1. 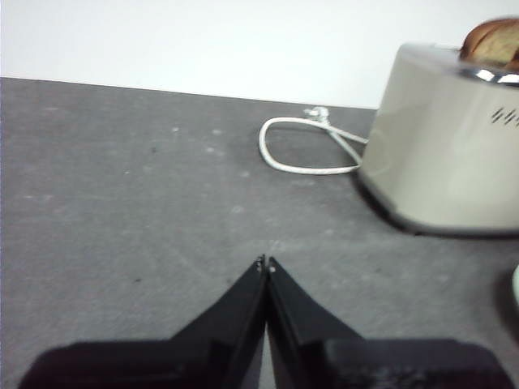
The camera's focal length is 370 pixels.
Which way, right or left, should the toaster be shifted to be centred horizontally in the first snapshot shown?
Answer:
Left.
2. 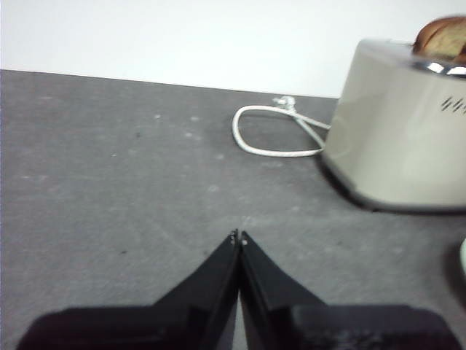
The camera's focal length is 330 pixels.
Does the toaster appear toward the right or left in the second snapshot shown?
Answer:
Right.
